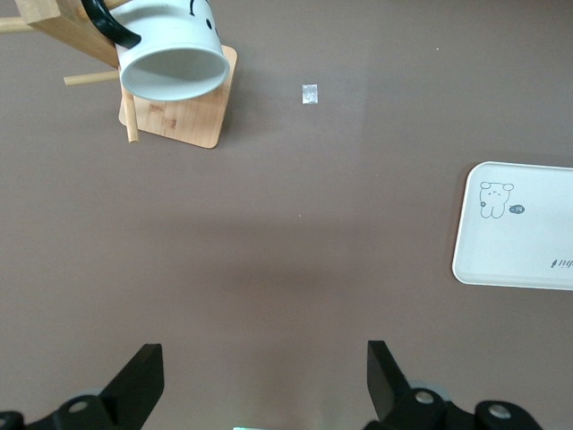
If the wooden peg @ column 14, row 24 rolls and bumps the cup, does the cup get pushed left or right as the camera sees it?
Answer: right
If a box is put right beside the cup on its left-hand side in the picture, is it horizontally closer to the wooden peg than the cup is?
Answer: yes
